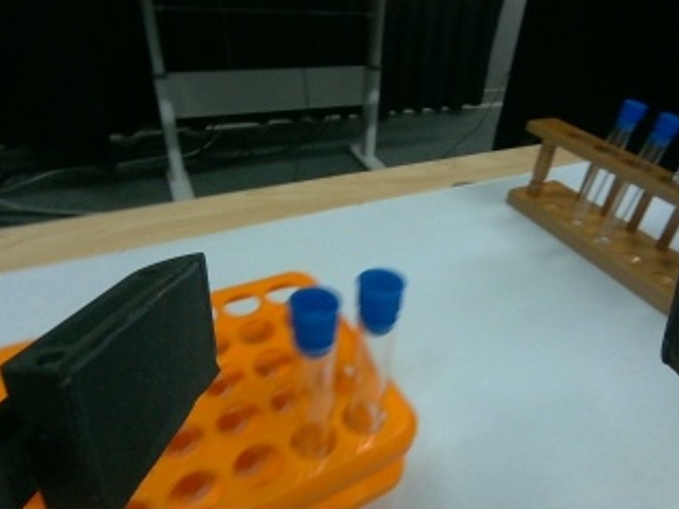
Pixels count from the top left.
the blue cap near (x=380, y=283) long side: 2.2 centimetres.
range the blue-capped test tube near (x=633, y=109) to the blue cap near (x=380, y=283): 29.7 centimetres.
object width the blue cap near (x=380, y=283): 1.3 centimetres.
